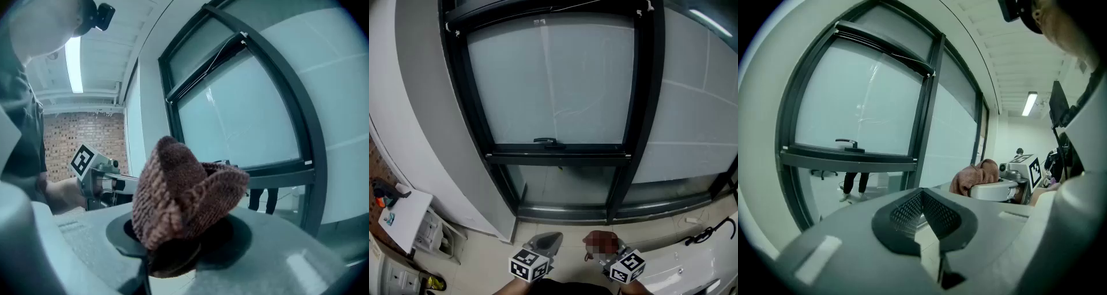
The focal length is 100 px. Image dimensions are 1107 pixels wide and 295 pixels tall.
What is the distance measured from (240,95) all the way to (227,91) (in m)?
0.103

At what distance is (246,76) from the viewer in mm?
472

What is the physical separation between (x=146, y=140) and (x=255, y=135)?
79.7 cm

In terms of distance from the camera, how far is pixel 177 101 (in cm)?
97.3

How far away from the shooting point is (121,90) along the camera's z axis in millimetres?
1625

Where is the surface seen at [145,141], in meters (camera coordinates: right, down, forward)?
(-0.338, -0.056, 0.786)

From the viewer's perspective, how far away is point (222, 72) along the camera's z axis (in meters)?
0.592

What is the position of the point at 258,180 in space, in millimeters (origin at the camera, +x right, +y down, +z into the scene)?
(385, 165, 420)

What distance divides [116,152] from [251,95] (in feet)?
7.353

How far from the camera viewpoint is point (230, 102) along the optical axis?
57.9 cm

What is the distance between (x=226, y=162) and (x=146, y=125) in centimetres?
71.9

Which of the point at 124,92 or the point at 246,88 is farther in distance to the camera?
the point at 124,92

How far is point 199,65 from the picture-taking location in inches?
23.72

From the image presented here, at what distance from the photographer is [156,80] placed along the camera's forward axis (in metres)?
1.018

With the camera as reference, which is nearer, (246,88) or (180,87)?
(246,88)

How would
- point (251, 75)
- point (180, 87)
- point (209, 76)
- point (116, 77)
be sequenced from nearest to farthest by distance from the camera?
point (251, 75), point (209, 76), point (180, 87), point (116, 77)

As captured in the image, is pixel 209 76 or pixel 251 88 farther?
pixel 209 76

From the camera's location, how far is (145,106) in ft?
2.802

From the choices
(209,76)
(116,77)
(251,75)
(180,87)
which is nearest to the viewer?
(251,75)

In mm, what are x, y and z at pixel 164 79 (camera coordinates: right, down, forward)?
(-245, -854, 1048)

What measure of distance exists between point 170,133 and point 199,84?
537 millimetres

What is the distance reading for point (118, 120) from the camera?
1.885 meters

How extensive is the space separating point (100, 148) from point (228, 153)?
7.244 ft
